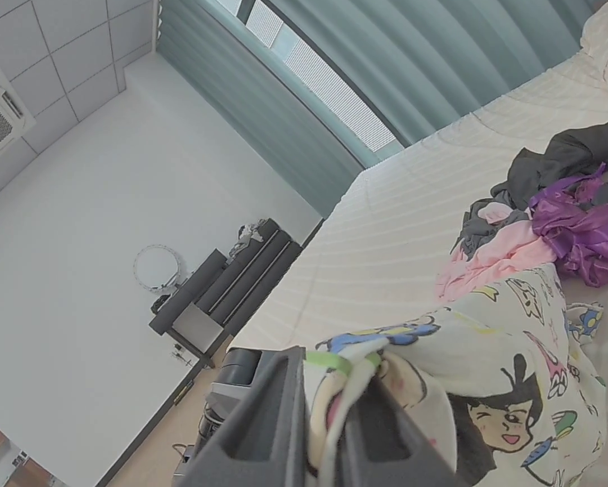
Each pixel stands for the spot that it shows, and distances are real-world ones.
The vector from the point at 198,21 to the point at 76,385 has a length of 3.81 metres.
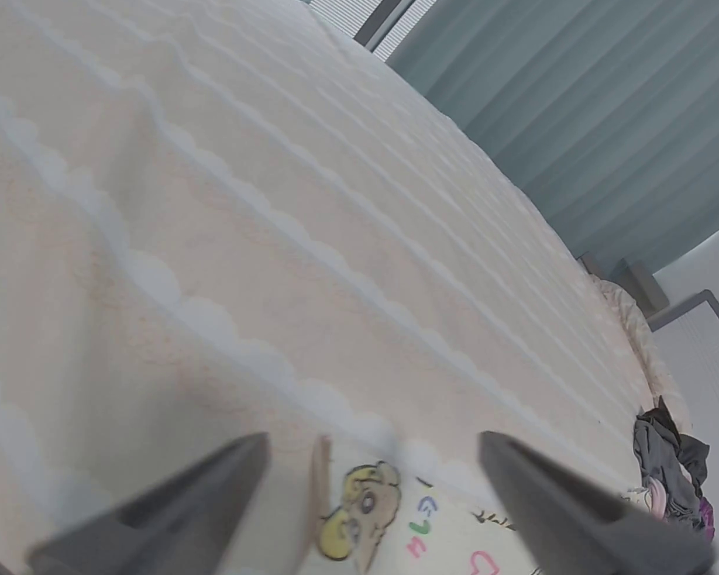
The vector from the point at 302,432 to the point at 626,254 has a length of 1.88 metres.
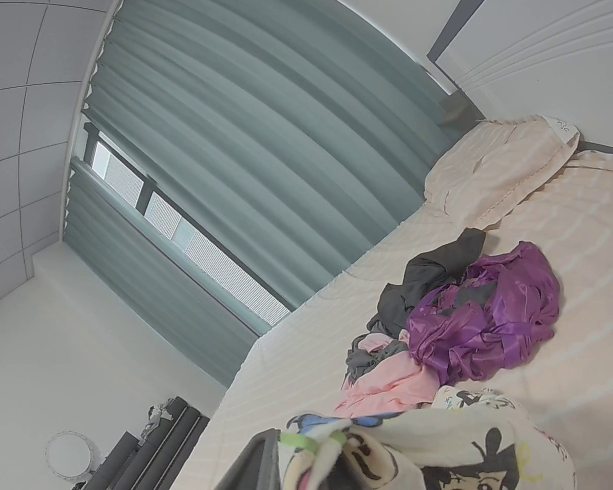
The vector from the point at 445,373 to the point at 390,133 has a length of 1.40 metres.
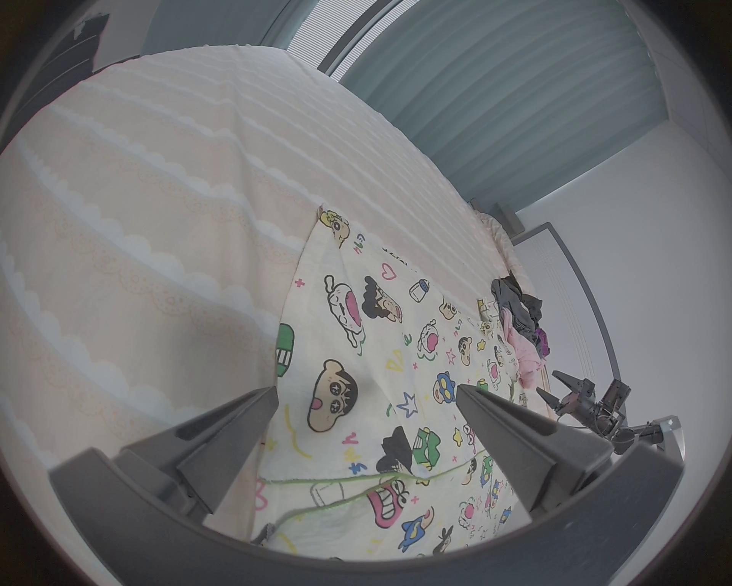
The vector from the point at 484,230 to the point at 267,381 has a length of 1.25 metres.
